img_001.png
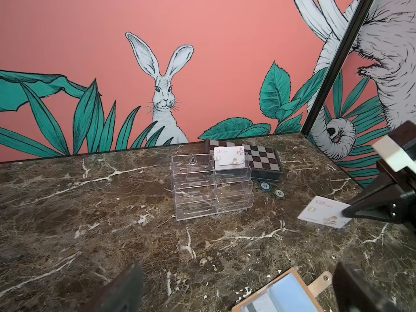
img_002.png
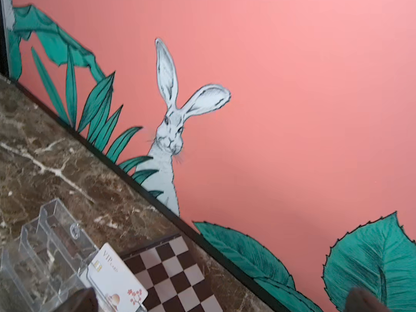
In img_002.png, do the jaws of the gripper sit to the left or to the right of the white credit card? right
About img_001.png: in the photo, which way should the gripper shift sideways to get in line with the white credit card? right
